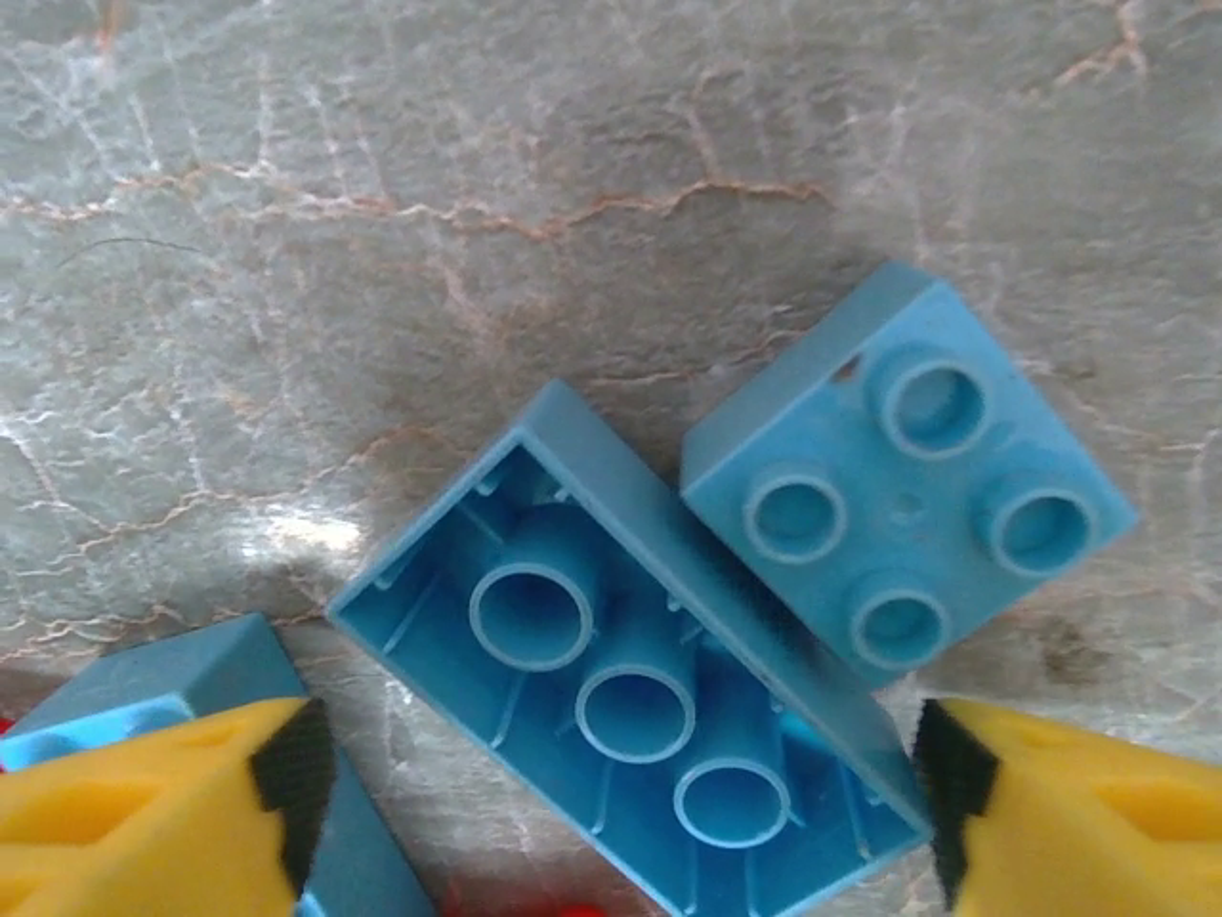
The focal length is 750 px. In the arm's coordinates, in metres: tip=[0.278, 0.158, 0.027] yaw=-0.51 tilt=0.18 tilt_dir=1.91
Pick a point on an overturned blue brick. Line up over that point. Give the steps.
Overturned blue brick: at (631, 698)
Where the gripper would land: (621, 733)
Gap right in the image: about 0.002 m
Gap up in the image: about 0.009 m
Image right, in the arm's axes = (cos(yaw), sin(yaw)) = (cos(-0.51), sin(-0.51)) = (0.873, -0.488)
Image up, in the arm's axes = (-sin(yaw), cos(yaw)) = (0.488, 0.873)
Move = gap right * image right + gap up * image up = 0.002 * (0.873, -0.488) + 0.009 * (0.488, 0.873) = (0.006, 0.007) m
New position = tip + move = (0.278, 0.158) + (0.006, 0.007) = (0.284, 0.165) m
Distance to move = sqrt(0.006^2 + 0.007^2) = 0.009 m
Lined up before the move (within 0.02 m)? 0.009 < 0.02, so yes
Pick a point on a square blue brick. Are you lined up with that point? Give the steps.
Square blue brick: at (907, 497)
Where the gripper would land: (621, 733)
Gap right in the image: about 0.028 m
Gap up in the image: about 0.036 m
Image right, in the arm's axes = (cos(yaw), sin(yaw)) = (cos(-0.51), sin(-0.51)) = (0.873, -0.488)
Image up, in the arm's axes = (-sin(yaw), cos(yaw)) = (0.488, 0.873)
Move = gap right * image right + gap up * image up = 0.028 * (0.873, -0.488) + 0.036 * (0.488, 0.873) = (0.042, 0.018) m
New position = tip + move = (0.278, 0.158) + (0.042, 0.018) = (0.320, 0.176) m
Distance to move = sqrt(0.042^2 + 0.018^2) = 0.046 m
Lined up (within 0.02 m)? 0.046 >= 0.02, so no
